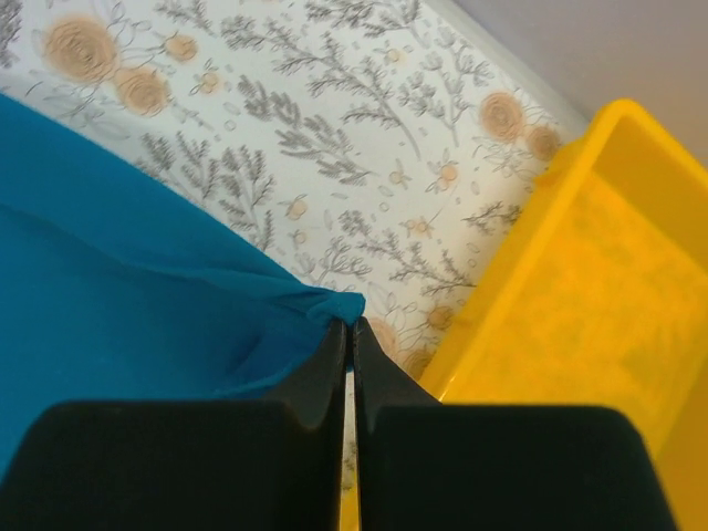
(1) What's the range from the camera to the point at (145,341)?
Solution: 26.7 cm.
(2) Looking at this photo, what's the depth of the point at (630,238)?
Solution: 35.9 cm.
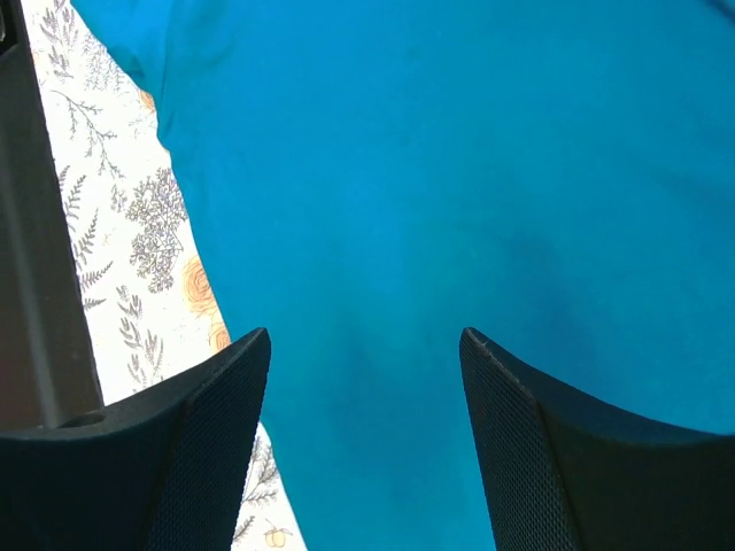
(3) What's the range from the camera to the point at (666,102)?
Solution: 20.2 cm.
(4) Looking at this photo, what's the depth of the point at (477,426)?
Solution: 12.8 cm.
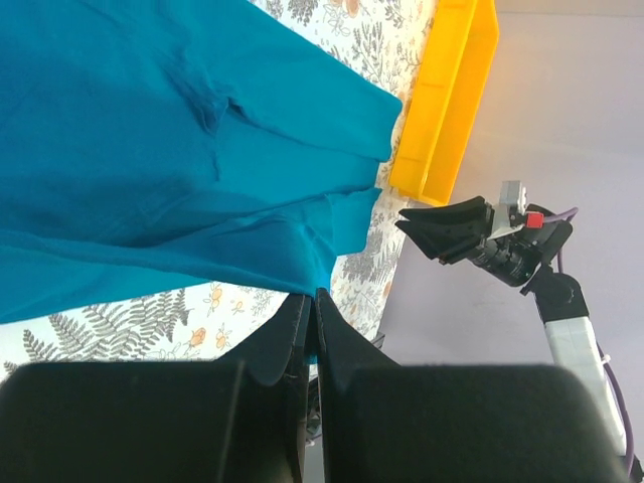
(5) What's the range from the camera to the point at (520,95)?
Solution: 79.2 cm.
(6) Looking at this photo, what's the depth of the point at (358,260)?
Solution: 67.8 cm.
